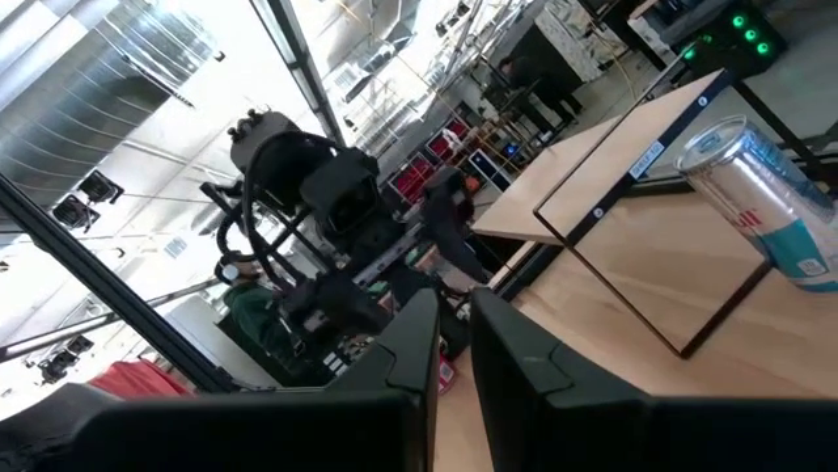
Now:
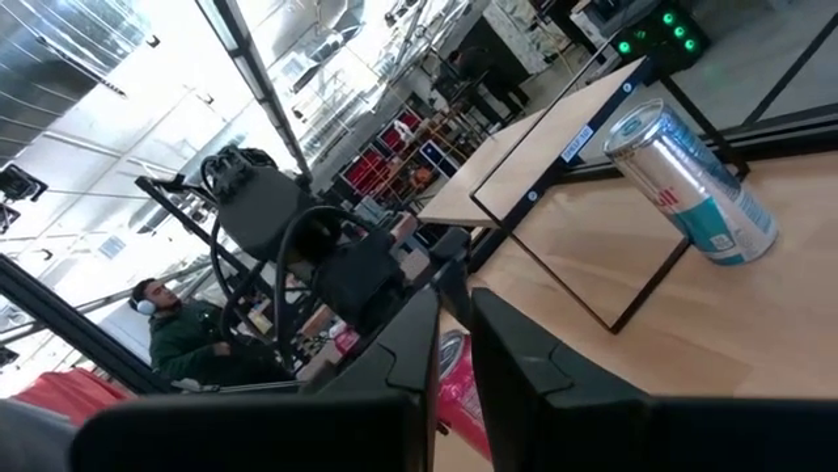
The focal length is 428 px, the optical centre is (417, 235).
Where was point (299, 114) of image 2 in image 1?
[350, 123]
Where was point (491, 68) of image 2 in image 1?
[543, 76]
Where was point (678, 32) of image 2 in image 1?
[750, 35]
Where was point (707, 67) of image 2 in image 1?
[785, 71]
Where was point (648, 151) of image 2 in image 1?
[728, 169]
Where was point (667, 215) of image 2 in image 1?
[746, 236]
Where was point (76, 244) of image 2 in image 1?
[145, 244]
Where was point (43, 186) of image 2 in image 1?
[120, 190]
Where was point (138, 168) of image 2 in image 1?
[201, 174]
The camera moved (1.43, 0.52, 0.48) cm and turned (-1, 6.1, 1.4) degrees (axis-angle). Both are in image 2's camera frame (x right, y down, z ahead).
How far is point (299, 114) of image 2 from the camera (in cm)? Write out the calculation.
Match in image 1: (350, 123)
Lens distortion: small
Corrected for the turn = (350, 123) rotated by (1, -6.1, -1.4) degrees = (299, 115)
Disparity in y = 115 - 114 = 1 px, too small to triangulate
Depth by eye ≈ 418.9 cm
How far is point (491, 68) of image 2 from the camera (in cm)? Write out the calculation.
Match in image 1: (543, 76)
Lens distortion: small
Corrected for the turn = (543, 76) rotated by (1, -6.1, -1.4) degrees = (492, 69)
Disparity in x = 492 - 491 = 1 px, too small to triangulate
Depth by eye ≈ 430.9 cm
